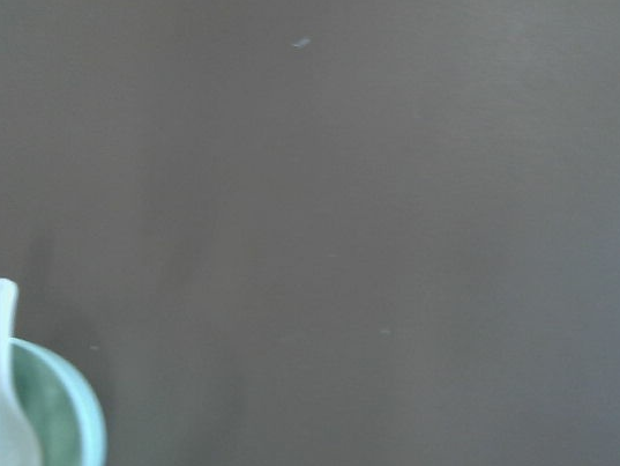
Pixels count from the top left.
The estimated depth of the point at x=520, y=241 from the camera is 32 centimeters.
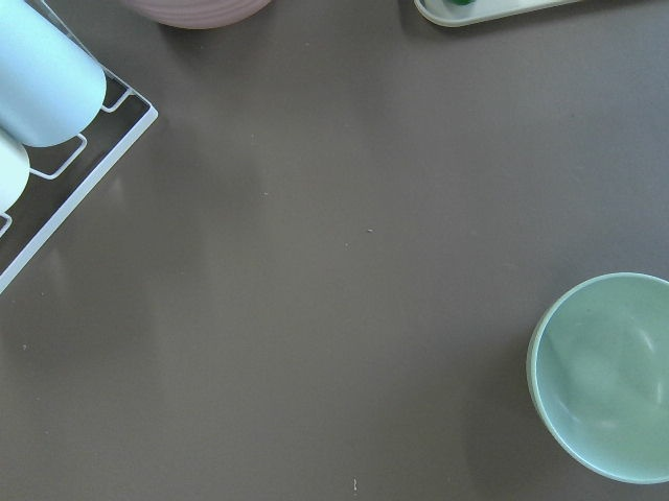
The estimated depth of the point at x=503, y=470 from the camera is 36 centimeters.
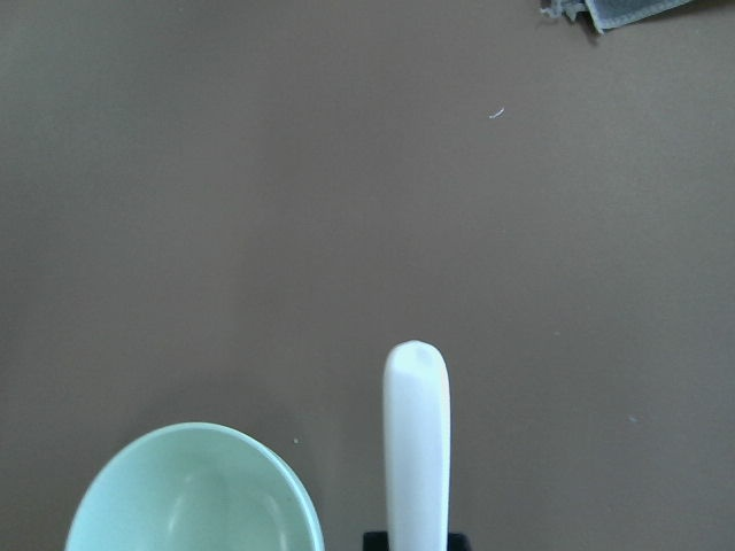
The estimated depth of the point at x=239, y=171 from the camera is 37 centimeters.
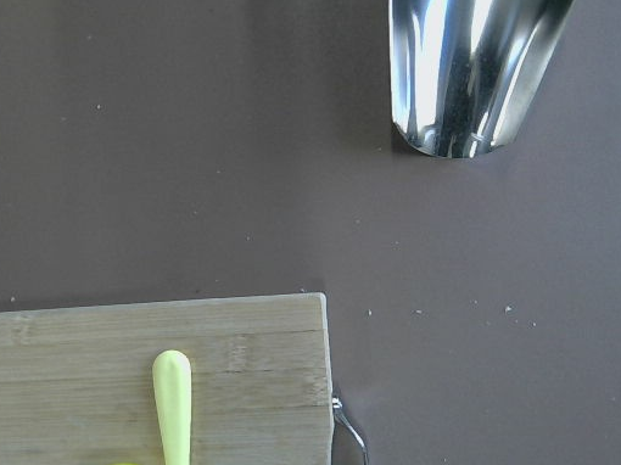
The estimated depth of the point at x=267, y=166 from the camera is 34 centimeters.
